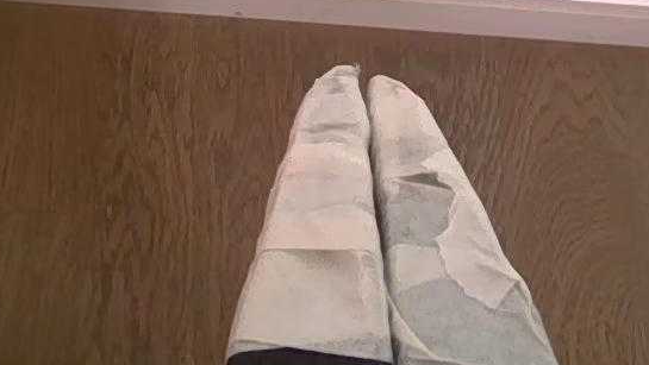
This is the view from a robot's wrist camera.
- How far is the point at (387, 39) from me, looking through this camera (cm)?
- About 81.8 cm.
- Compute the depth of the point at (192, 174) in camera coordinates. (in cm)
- About 76.0 cm.
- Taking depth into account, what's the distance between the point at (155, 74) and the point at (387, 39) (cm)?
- About 24.7 cm.
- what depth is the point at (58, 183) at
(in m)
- About 0.745 m.
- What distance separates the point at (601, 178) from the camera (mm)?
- About 799 mm.
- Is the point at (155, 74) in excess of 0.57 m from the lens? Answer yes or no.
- Yes.
